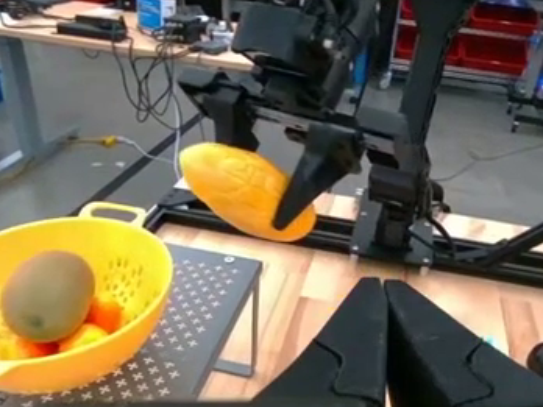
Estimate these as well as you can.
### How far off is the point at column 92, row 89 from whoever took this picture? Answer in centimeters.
385.5 cm

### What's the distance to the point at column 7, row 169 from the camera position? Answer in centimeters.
269.0 cm

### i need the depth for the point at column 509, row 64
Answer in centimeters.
415.2 cm

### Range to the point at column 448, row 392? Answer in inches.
2.3 in

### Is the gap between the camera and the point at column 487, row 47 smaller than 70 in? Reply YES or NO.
NO

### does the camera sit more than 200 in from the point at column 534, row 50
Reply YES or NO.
NO

